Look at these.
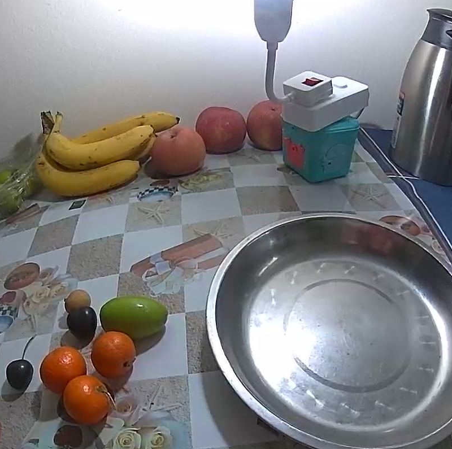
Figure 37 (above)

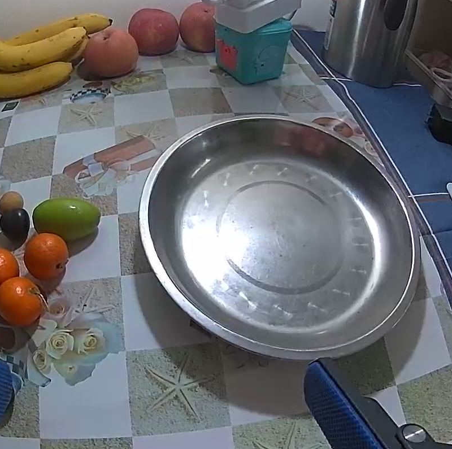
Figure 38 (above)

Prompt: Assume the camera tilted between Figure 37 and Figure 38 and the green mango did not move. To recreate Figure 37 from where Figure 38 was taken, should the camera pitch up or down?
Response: up

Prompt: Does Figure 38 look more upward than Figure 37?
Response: no

